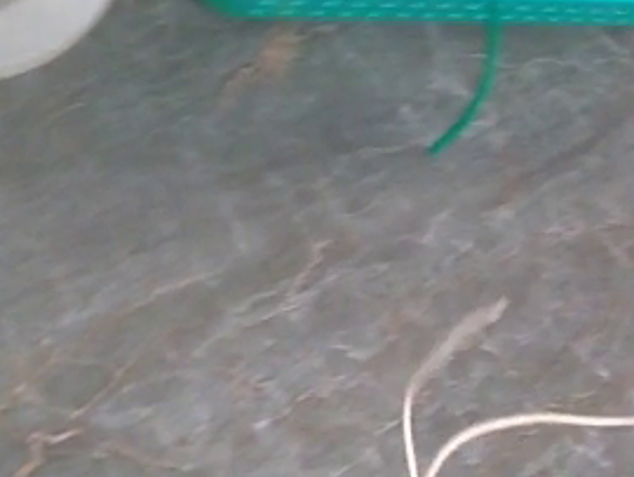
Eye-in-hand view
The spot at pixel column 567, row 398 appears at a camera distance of 33cm.
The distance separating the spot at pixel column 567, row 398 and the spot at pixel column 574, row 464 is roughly 2cm.
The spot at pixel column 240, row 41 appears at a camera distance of 33cm.
